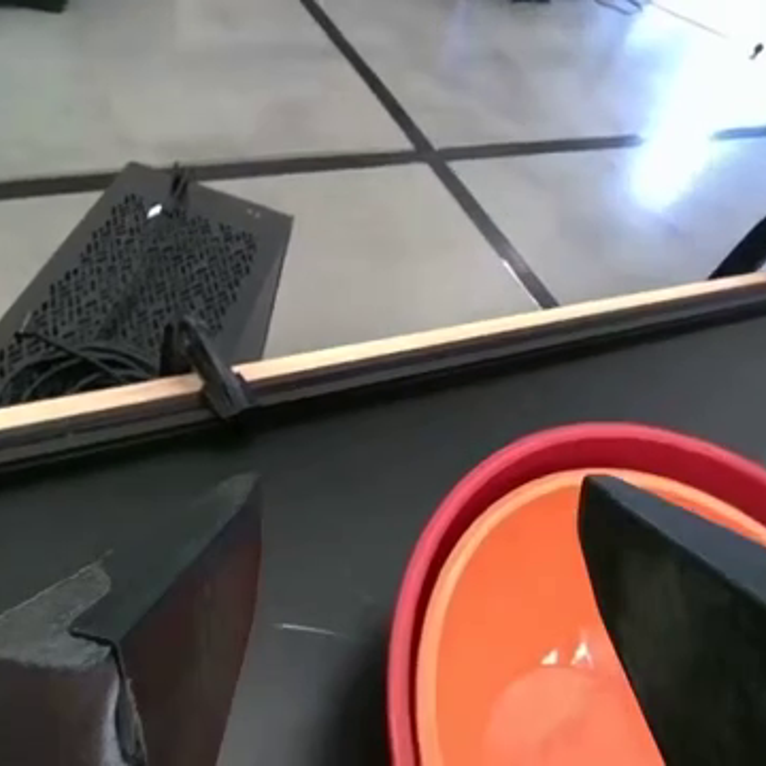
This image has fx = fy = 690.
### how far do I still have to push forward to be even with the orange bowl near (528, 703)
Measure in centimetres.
Around 14.6 centimetres forward.

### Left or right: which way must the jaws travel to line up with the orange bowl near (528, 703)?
Right.

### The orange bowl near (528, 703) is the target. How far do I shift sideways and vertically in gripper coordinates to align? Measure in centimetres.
Go 6.6 centimetres right and 18.3 centimetres down.

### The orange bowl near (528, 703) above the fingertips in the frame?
No.

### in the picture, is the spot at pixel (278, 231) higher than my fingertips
Yes.

